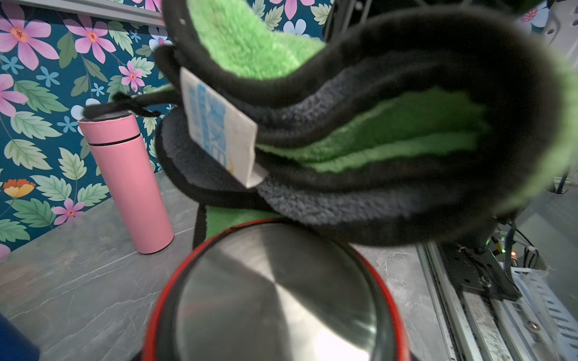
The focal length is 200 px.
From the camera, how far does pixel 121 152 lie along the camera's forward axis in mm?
282

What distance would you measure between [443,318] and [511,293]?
0.099 meters

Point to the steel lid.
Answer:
(275, 290)

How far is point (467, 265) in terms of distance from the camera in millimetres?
303

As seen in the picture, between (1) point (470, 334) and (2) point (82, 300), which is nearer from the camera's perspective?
(1) point (470, 334)

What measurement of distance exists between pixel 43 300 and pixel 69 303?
0.044m

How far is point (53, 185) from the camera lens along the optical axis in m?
0.435

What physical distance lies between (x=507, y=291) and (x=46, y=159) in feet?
2.699

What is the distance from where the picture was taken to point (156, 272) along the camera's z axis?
13.02 inches

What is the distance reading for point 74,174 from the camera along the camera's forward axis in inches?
18.33

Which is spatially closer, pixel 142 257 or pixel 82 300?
pixel 82 300

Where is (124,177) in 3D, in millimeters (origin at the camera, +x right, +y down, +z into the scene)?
(-227, -5, 296)

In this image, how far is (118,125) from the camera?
0.268m

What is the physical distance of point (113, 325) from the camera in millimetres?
260

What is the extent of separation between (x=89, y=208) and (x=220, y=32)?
62.9 centimetres

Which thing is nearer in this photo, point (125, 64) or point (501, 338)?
point (501, 338)

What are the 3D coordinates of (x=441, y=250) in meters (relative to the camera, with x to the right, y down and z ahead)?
(0.267, 0.107, 0.331)

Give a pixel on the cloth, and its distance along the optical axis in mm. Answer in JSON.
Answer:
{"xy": [244, 40], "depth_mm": 70}

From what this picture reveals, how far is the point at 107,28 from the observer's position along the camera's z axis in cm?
48.0
